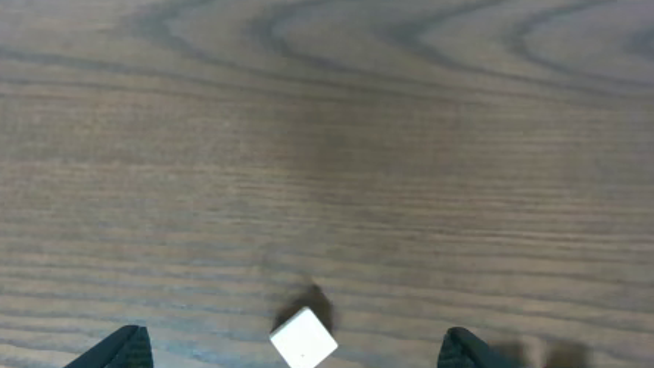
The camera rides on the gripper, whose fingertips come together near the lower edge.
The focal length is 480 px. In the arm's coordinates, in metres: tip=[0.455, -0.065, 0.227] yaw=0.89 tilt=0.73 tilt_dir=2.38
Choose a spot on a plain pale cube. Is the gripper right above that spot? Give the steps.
Plain pale cube: at (305, 343)
Where the gripper would land: (261, 323)
Gap right in the picture ≈ 0.026 m
Gap up in the picture ≈ -0.011 m
Picture right, in the arm's axes = (cos(yaw), sin(yaw)) = (cos(0.89), sin(0.89)) = (0.629, 0.777)
Picture up, in the arm's axes = (-sin(yaw), cos(yaw)) = (-0.777, 0.629)
Move = gap right · picture right + gap up · picture up = 0.026 · (0.629, 0.777) + (-0.011) · (-0.777, 0.629) = (0.025, 0.013) m
Target = tip + move = (0.455, -0.065) + (0.025, 0.013) = (0.480, -0.052) m
Length of the move = √(0.025² + 0.013²) = 0.028 m
Lined up (within 0.02 m)? 0.028 ≥ 0.02, so no
